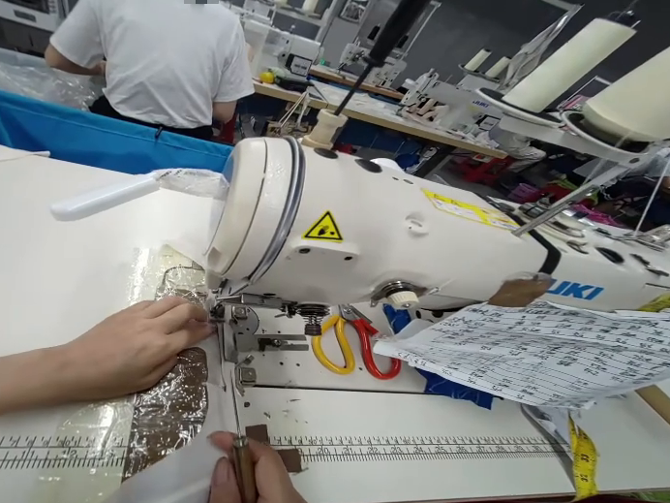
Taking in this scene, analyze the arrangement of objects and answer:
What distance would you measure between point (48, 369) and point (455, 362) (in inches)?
13.68

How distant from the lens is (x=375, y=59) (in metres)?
0.158

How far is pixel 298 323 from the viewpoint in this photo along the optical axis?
0.369 metres

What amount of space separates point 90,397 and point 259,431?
0.485ft

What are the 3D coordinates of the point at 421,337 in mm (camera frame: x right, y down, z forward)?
(66, 94, 282)

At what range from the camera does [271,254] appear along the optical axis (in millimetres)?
157

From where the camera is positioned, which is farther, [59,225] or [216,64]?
[216,64]

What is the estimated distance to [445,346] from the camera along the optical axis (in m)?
0.300

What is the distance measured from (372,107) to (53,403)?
5.885 feet

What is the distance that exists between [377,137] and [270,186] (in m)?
2.055

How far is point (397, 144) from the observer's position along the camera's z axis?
6.563ft

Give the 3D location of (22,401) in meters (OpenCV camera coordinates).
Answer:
(-0.203, 0.133, 0.144)

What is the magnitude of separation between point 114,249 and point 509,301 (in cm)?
37.7

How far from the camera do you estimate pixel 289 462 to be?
24.1 centimetres

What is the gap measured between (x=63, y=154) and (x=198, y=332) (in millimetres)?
694

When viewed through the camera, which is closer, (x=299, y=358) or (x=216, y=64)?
(x=299, y=358)

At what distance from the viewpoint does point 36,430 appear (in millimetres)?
157

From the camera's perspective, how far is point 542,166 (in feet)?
14.347

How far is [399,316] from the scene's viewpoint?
0.456 m

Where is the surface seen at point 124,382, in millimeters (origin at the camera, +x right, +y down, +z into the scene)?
(-158, 134, 192)
